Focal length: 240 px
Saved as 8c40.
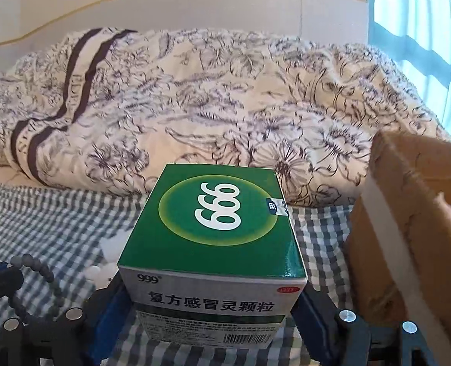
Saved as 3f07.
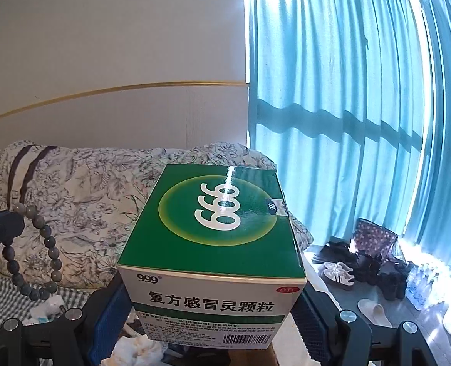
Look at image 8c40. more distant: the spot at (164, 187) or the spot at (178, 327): spot at (164, 187)
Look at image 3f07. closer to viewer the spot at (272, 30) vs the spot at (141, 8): spot at (141, 8)
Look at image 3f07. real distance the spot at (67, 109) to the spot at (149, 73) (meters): 0.533
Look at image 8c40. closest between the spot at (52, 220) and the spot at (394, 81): spot at (52, 220)
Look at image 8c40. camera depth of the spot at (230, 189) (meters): 0.132
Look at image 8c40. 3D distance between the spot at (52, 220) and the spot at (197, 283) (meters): 0.354
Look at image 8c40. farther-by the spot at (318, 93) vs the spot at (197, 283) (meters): 0.355
